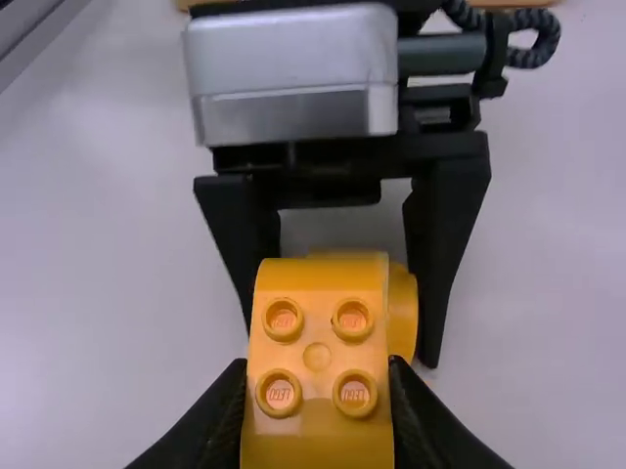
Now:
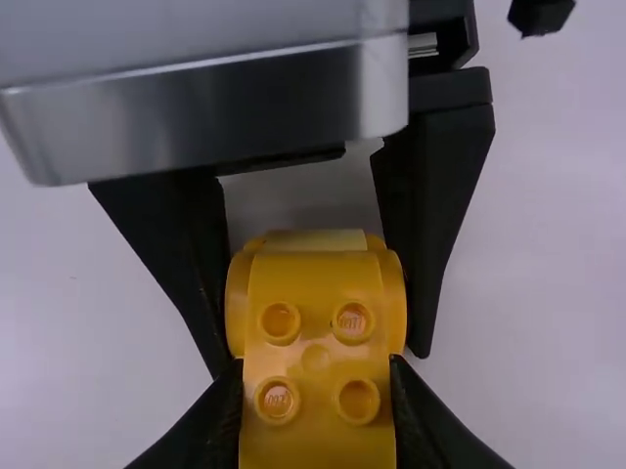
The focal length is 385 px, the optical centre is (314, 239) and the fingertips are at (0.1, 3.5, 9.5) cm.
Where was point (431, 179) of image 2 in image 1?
[439, 209]
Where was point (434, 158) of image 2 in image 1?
[441, 194]
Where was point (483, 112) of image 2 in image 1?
[481, 162]
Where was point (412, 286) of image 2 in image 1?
[423, 303]
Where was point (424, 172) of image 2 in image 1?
[434, 204]
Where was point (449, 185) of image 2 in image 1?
[451, 215]
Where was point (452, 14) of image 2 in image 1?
[460, 94]
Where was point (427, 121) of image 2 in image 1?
[438, 166]
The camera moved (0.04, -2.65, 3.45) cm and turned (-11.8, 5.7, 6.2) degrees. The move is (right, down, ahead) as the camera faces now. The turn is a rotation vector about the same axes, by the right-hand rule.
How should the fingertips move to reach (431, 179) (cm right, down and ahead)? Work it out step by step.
Match in image 1: (439, 209)
Lens distortion: small
With the camera's turn undone = (439, 209) rotated by (11.8, -5.7, -6.2) degrees = (394, 117)
Shift in y = 117 - 179 = -62 px
Pixels from centre = 117 - 239 = -122 px
Depth = (focal length · move down - pixels from centre · move ahead) / shift = (385 · (-2.65) - (-122) · 3.45) / (-62) = (-1020.25 - (-420.9)) / (-62) = -599.35 / (-62) = 9.7 cm
Right of the camera = (x - centre x) · depth / focal length = (431 - 314) · 9.7 / 385 = 2.9 cm
Down from the camera = (y - centre y) · depth / focal length = (179 - 239) · 9.7 / 385 = -1.5 cm
From the fingertips = (right, down, depth) - fingertips = (2.9, -1.5, 9.7) - (0.1, 3.5, 9.5) = (2.8, -5.0, 0.2) cm
Would the fingertips close on that exact spot? no
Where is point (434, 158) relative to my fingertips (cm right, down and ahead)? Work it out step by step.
Match in image 1: (441, 194)
Lens distortion: small
With the camera's turn undone = (441, 194) rotated by (11.8, -5.7, -6.2) degrees = (395, 101)
Shift in y = 101 - 158 = -57 px
Pixels from centre = 101 - 239 = -138 px
Depth = (focal length · move down - pixels from centre · move ahead) / shift = (385 · (-2.65) - (-138) · 3.45) / (-57) = (-1020.25 - (-476.1)) / (-57) = -544.15 / (-57) = 9.5 cm
Right of the camera = (x - centre x) · depth / focal length = (434 - 314) · 9.5 / 385 = 3.0 cm
Down from the camera = (y - centre y) · depth / focal length = (158 - 239) · 9.5 / 385 = -2.0 cm
From the fingertips = (right, down, depth) - fingertips = (3.0, -2.0, 9.5) - (0.1, 3.5, 9.5) = (2.9, -5.5, 0.0) cm
Would the fingertips close on that exact spot? no
